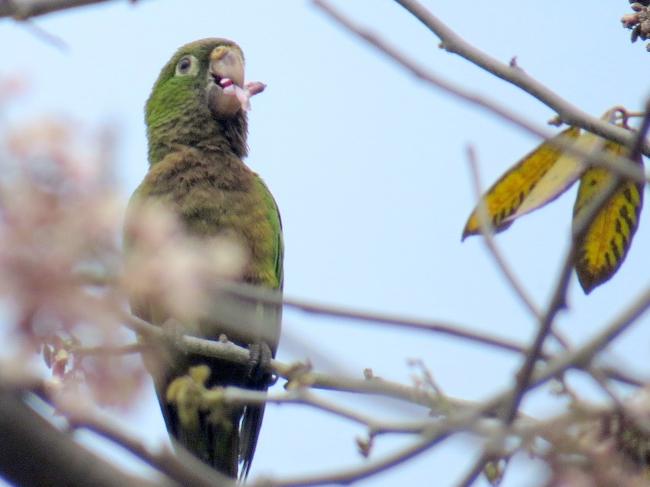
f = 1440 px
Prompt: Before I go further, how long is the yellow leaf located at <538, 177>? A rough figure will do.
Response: 4 inches.

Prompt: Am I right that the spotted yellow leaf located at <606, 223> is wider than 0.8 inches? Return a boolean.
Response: True

